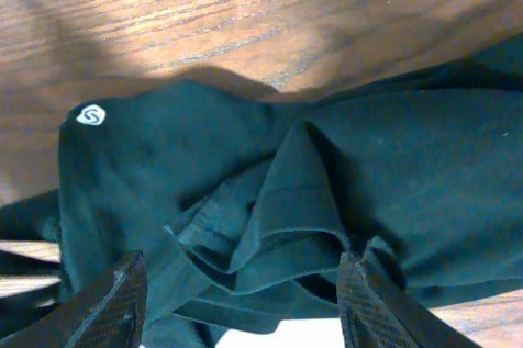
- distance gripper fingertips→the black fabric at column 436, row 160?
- 16.6 cm away.
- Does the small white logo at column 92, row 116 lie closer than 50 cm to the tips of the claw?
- Yes.
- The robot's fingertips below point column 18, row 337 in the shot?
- No.
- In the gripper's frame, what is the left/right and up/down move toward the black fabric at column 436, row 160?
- Move the gripper 11.5 cm right and 2.3 cm down.
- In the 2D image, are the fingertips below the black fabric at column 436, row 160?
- Yes.
